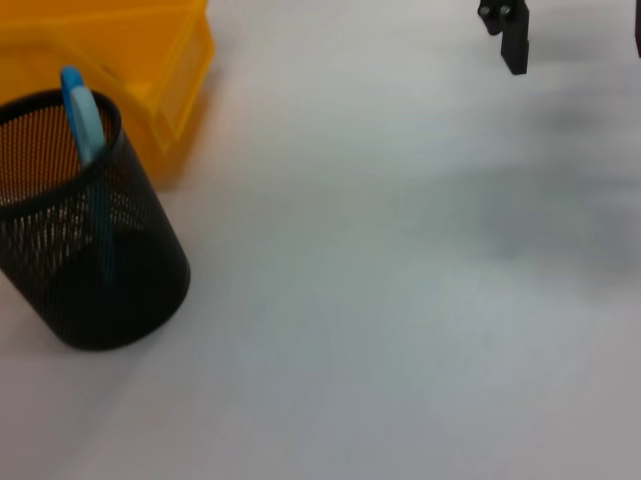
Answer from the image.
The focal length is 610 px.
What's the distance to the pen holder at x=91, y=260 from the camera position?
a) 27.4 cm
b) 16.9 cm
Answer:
a
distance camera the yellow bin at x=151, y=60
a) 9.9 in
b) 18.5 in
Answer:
b
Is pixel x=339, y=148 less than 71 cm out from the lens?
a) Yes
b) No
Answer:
a
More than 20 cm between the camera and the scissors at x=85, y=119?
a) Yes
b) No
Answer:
a
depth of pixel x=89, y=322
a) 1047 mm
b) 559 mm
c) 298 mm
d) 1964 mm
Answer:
c
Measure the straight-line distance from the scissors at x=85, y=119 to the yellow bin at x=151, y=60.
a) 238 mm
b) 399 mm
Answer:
a
